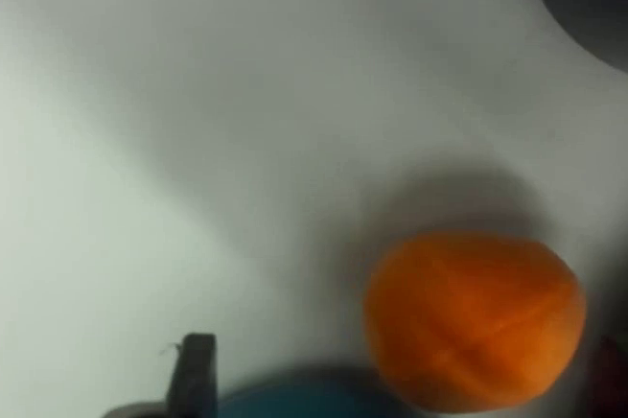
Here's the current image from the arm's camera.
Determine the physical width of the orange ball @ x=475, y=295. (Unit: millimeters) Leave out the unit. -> 59
